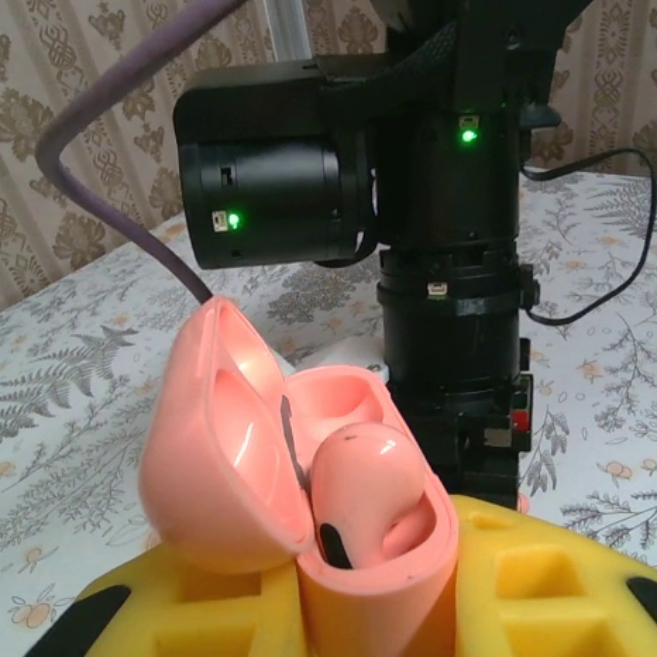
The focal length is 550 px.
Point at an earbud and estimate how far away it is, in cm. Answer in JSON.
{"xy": [368, 470], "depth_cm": 6.7}
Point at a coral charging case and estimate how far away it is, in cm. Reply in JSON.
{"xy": [224, 501], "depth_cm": 5.5}
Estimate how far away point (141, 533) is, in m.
0.33
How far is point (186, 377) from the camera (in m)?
0.07
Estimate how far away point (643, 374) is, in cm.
37.9
